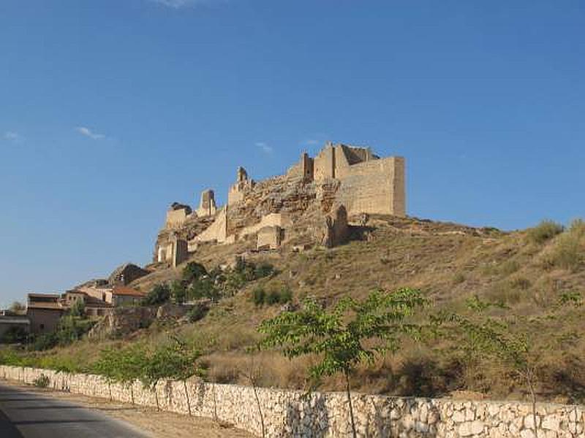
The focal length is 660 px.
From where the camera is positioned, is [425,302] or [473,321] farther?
[473,321]

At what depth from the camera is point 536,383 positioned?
1116 centimetres

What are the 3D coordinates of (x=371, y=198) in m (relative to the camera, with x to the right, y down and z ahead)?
(8.06, -2.14, 67.38)

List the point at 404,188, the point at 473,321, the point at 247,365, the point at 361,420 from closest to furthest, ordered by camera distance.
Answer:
1. the point at 361,420
2. the point at 473,321
3. the point at 247,365
4. the point at 404,188

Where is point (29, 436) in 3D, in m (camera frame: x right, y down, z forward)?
(-5.46, 4.52, 13.66)

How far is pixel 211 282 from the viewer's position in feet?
191

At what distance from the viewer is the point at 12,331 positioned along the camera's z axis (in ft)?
222

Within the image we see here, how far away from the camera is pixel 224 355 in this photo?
23.2 m

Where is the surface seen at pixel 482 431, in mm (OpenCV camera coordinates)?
(2478, 2784, 8586)

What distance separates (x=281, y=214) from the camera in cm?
7356

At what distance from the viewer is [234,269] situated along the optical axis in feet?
200

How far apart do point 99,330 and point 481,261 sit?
33.6 metres

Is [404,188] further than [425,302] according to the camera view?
Yes

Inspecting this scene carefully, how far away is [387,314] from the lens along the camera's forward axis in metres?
11.1

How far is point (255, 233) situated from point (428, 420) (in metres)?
69.1

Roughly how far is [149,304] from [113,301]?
13.1m

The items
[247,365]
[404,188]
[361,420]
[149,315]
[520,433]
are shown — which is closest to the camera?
[520,433]

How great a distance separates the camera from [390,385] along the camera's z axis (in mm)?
12875

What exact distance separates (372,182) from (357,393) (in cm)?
5686

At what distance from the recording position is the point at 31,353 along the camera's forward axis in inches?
2208

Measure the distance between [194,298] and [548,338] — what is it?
1846 inches

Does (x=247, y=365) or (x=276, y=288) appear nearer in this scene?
(x=247, y=365)

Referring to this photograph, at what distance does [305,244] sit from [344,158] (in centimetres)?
1518
